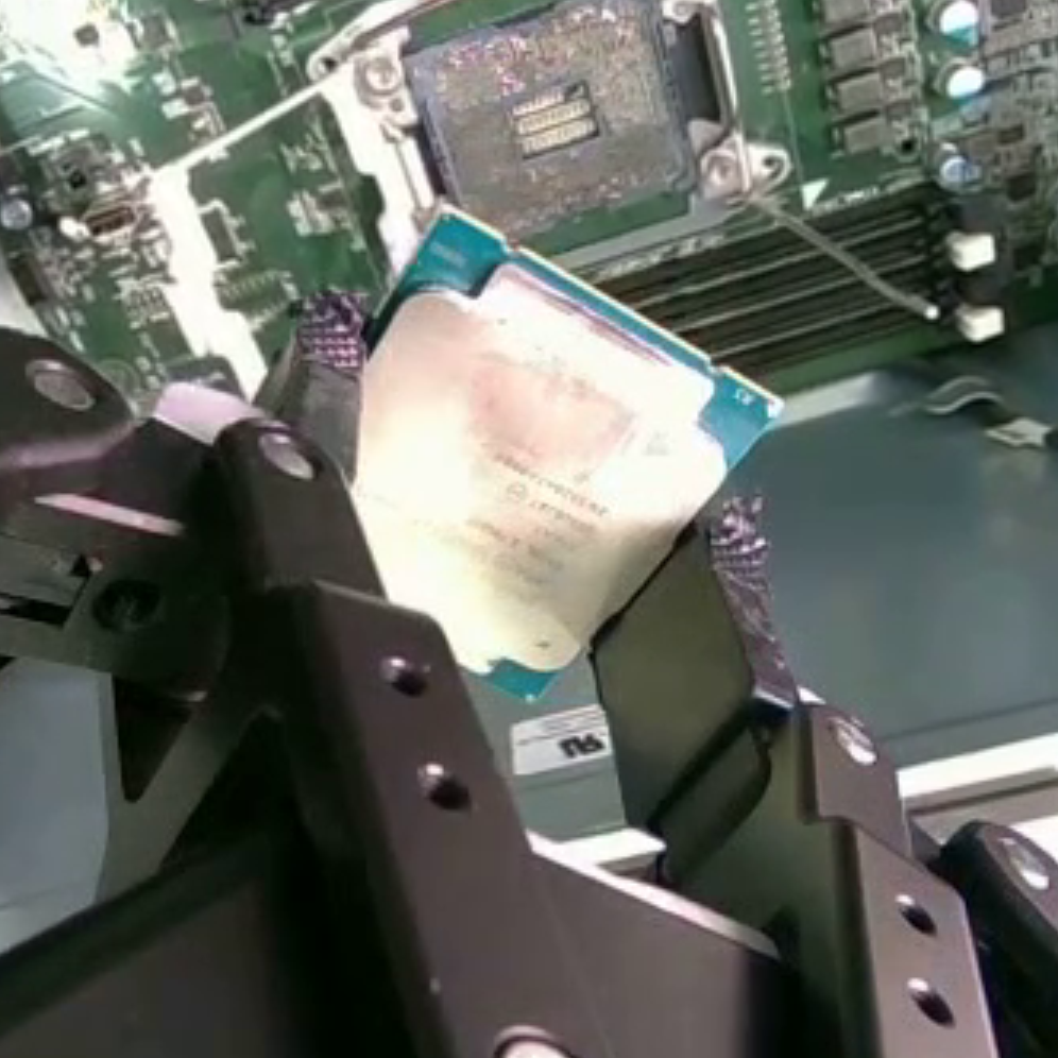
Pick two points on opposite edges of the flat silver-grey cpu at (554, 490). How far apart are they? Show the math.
Physical size ≈ 4.1 cm
Edges: (361, 375), (664, 557)
Apparent size = √((664 − 361)² + (557 − 375)²) = 353 px
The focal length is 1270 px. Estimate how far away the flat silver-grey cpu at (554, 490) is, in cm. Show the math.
Depth = focal length × physical size ÷ apparent size = 1270 × 4.1 ÷ 353 = 14.8 cm
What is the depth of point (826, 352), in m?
0.332
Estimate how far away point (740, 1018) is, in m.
0.081
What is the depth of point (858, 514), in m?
0.298
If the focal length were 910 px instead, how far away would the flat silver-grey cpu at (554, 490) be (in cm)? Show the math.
Depth = focal length × physical size ÷ apparent size = 910 × 4.1 ÷ 353 = 10.6 cm
